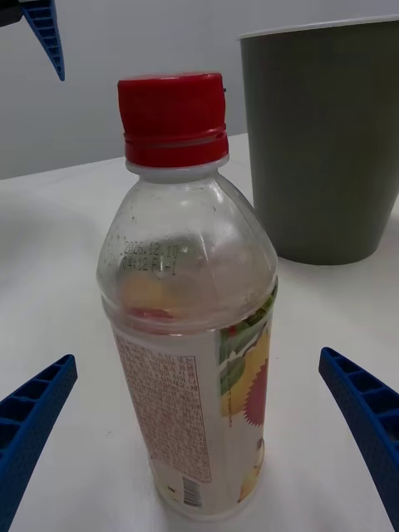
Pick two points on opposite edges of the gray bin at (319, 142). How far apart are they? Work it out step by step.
Physical size ≈ 23.5 cm
Edges: (318, 24), (338, 265)
Apparent size = sqrt((338 - 318)^2 + (265 - 24)^2) = 242 px
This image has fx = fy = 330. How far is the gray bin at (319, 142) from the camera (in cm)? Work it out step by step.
Depth = focal length * physical size / apparent size = 330 * 23.5 / 242 = 32.0 cm
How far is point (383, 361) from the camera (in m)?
0.259
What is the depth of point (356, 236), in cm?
35.7
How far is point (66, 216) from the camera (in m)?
0.546
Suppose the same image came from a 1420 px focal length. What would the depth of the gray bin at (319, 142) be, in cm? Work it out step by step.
Depth = focal length * physical size / apparent size = 1420 * 23.5 / 242 = 137.9 cm
